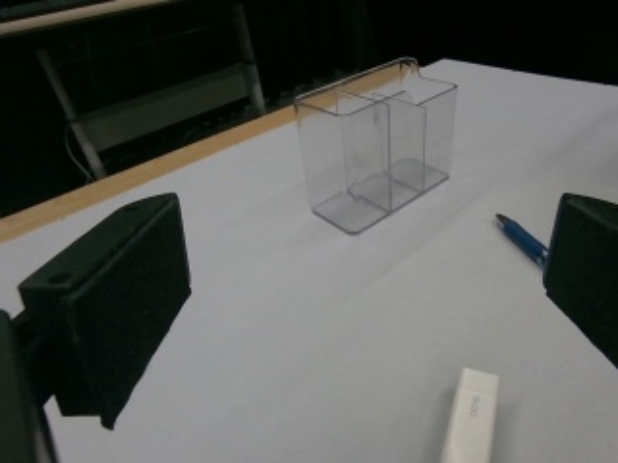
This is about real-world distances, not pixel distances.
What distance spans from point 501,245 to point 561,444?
0.483 ft

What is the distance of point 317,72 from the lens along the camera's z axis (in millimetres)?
2739

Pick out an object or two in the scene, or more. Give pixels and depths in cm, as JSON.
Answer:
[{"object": "organizer", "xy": [381, 153], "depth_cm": 31.5}]

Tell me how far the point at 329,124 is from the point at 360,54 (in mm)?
1481

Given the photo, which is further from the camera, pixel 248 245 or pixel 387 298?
pixel 248 245

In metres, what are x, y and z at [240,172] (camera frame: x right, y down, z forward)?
(-0.073, -0.063, 0.456)

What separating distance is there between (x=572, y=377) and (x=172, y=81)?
7.515 feet

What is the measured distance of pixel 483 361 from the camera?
0.230 m

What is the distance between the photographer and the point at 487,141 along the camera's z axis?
43.2 centimetres

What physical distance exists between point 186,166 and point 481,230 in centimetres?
32.7

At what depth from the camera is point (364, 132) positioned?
294mm

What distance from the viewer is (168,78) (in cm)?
215.6

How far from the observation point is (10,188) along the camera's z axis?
6.052 ft

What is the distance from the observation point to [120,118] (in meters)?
1.726

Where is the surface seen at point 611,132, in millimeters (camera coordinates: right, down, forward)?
(311, -103, 409)

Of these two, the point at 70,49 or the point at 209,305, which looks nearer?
the point at 209,305

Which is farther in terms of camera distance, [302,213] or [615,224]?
[302,213]

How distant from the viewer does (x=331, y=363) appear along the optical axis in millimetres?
247
